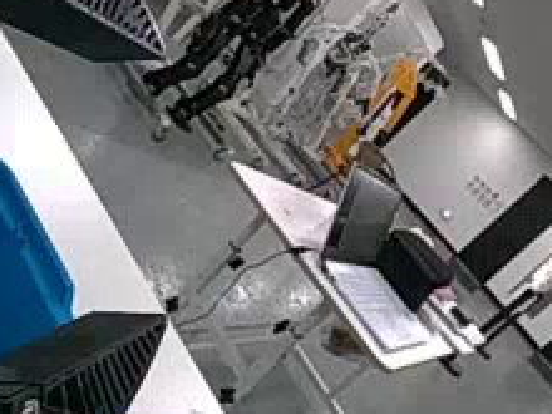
What's the z-distance of pixel (470,84) from the camera? No need to be exact.
=> 7.8 m
Are the camera and pixel (41,109) separated by more than 0.86 m?
=> no
Less than 1.9 m between the lens and pixel (249,375)?
=> yes
What distance separates pixel (518,222) from the camera? No need to be exact.
=> 7.7 m
What's the distance between pixel (390,334) and pixel (41,109)? No need to be exact.
=> 0.8 m
Say how far pixel (274,126) is from pixel (249,375). No need to be exact.
=> 4.4 m
need distance pixel (470,84) to pixel (237,56)
No need to be exact.
=> 5.4 m
How far away does pixel (274,126) sit from the point where this was shot? No need to be exact.
=> 5.5 m
